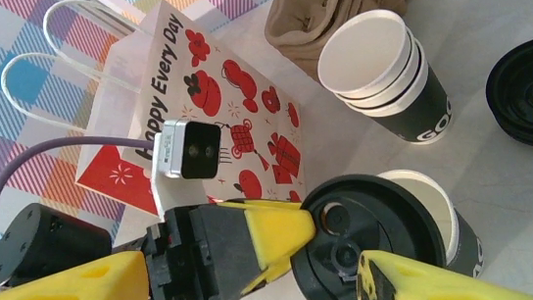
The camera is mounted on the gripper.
Operator: Nudging the cup sideways with fingers on its left side in the camera's view: away from the gripper or toward the gripper?
Robot: away from the gripper
Operator: To make the black lid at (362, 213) bump the cup by a sideways shove, should the shove go rightward or leftward, as the camera sees it?
Robot: rightward
